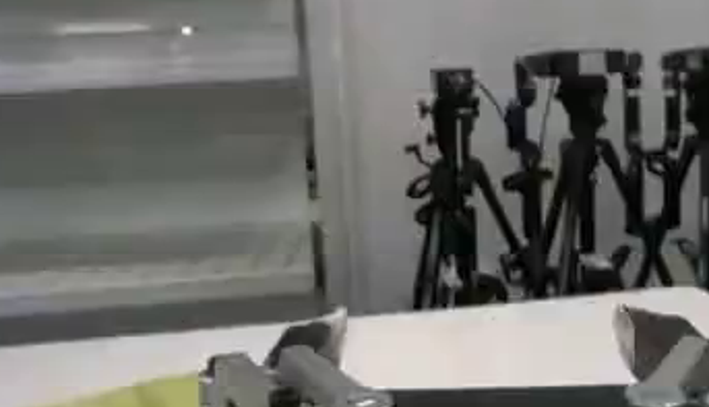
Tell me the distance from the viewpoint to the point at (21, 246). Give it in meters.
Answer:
1.537
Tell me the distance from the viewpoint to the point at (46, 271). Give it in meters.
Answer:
1.342
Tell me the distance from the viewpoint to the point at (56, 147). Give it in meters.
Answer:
1.571
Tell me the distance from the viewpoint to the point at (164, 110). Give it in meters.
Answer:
1.550
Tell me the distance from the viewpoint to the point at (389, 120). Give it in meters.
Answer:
1.693
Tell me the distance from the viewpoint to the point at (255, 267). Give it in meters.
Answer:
1.248
